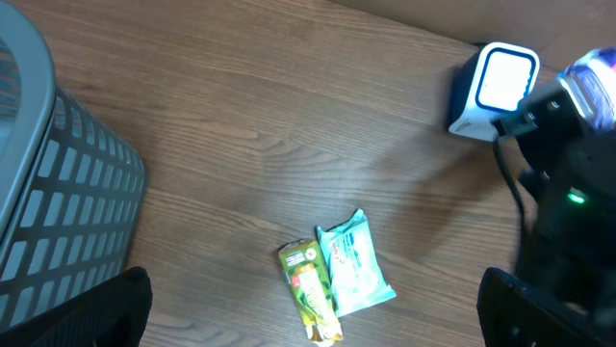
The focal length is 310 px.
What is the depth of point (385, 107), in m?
0.501
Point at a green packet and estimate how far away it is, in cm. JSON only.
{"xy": [300, 254], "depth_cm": 41.5}
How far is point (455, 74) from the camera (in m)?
0.520
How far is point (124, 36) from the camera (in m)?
0.484
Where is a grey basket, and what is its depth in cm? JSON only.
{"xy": [73, 178], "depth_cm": 25.4}
